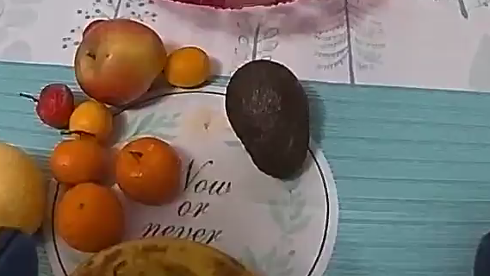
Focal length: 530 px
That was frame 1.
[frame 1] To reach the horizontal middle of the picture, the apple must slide right.
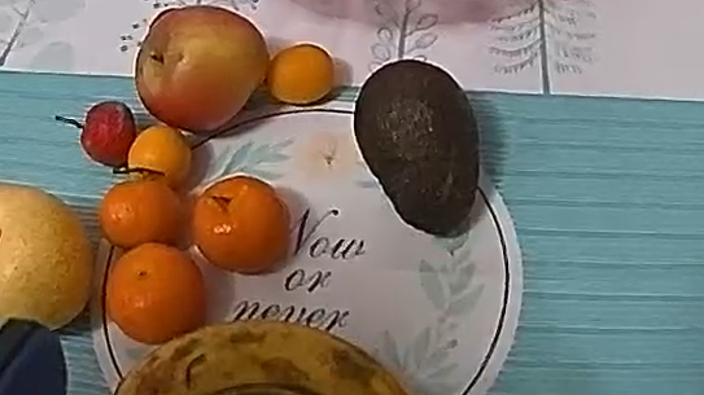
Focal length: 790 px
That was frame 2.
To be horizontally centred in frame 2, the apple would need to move right.
